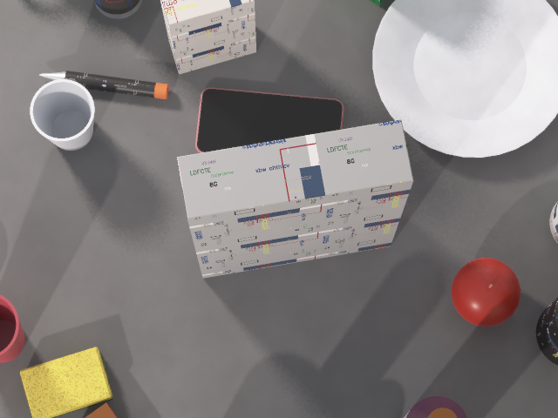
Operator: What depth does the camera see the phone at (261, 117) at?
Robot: 1.78 m
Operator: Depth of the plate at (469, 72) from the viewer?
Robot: 1.79 m
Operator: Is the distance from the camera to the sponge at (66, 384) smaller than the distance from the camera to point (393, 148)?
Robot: no
